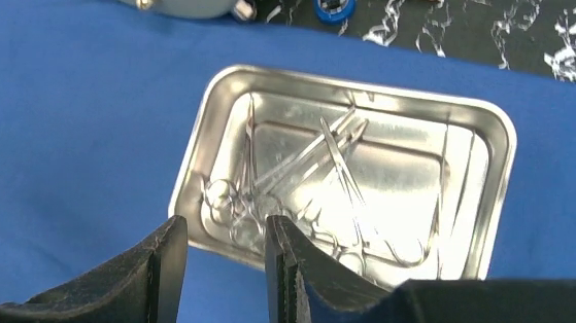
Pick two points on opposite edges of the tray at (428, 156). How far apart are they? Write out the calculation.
Actual span ≈ 23.9 cm
Edge pixels: (185, 156), (502, 204)
Span in pixels = √((502 − 185)² + (204 − 156)²) = 321 px
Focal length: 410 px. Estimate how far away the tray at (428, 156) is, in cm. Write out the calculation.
Distance from the camera = focal length × actual span / span in pixels = 410 × 23.9 / 321 = 30.5 cm
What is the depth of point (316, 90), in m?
0.34
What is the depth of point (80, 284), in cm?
8.2
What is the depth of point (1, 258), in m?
0.45
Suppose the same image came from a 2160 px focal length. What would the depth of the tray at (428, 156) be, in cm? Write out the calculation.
Distance from the camera = focal length × actual span / span in pixels = 2160 × 23.9 / 321 = 160.8 cm
